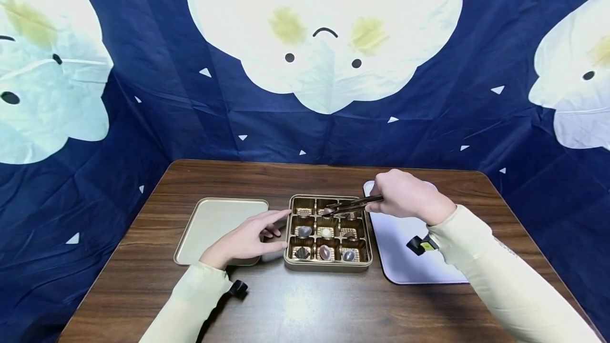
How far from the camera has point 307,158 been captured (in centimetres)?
70.2

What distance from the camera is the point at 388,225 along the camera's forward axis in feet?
1.877

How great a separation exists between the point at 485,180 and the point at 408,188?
1.751ft

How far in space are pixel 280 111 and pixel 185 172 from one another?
363mm

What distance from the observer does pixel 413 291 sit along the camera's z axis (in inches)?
18.83

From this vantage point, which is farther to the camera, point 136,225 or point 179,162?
point 179,162

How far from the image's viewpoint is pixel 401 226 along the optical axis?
1.871 ft

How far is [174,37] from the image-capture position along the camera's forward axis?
0.419 m

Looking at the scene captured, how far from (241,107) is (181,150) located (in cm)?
28.4

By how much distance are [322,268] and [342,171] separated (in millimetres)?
337

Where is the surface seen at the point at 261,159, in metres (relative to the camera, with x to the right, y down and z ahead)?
(-0.163, -0.040, 0.712)

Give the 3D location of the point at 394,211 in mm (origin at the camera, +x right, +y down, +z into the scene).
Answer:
(133, 74, 364)

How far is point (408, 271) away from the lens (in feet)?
1.644

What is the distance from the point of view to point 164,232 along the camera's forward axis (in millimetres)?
540

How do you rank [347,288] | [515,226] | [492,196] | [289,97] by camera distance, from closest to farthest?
[347,288]
[289,97]
[515,226]
[492,196]

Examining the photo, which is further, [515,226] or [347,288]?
[515,226]

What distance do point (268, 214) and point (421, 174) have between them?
20.15 inches

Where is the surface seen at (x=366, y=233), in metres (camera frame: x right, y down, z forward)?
(0.122, 0.156, 0.505)

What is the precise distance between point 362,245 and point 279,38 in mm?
506

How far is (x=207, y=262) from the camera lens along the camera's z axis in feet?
1.342

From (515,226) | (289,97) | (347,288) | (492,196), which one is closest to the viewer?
(347,288)

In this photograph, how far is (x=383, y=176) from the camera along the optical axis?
0.386m

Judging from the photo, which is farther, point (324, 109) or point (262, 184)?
point (262, 184)
